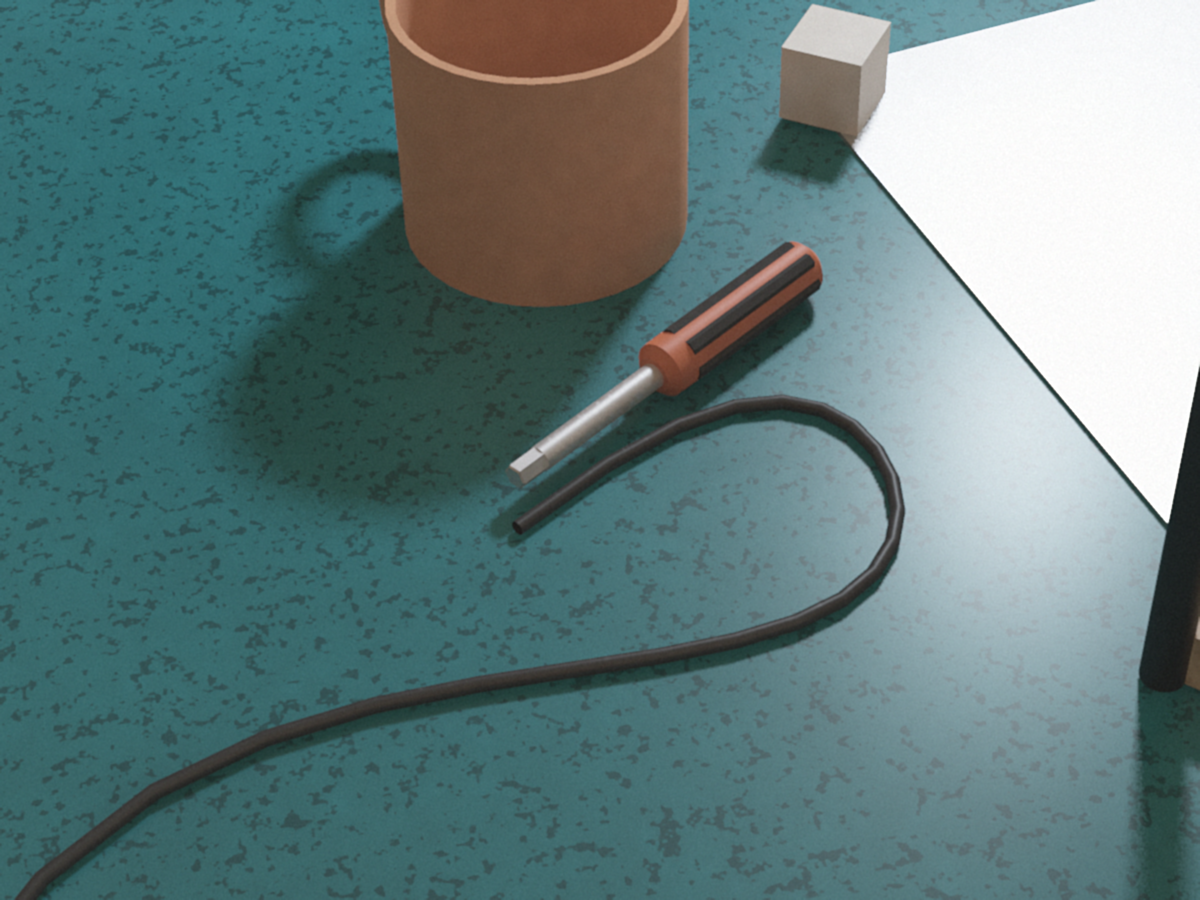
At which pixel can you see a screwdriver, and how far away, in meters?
(689,348), 0.691 meters

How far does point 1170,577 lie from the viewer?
1.922 feet

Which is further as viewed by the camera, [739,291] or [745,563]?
[739,291]

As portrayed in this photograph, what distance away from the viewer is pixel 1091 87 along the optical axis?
807 millimetres

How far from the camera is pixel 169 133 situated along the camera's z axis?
802 mm

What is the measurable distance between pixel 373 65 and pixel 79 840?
338mm

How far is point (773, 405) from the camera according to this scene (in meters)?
0.692

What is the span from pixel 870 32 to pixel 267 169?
20.1cm

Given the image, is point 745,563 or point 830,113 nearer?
point 745,563

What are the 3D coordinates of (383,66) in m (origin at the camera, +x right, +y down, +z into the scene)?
(-0.074, -0.131, 0.828)

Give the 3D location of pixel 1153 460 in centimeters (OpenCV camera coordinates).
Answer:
(15.4, 0.3, 67.4)

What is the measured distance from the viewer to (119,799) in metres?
0.595

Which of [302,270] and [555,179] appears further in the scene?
[302,270]

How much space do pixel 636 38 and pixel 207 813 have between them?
0.956ft

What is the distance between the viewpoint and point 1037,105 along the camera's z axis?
0.800 meters

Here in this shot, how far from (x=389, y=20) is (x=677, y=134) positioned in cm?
9.2

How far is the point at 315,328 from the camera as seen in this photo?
726 mm

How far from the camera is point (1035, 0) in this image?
2.789 feet
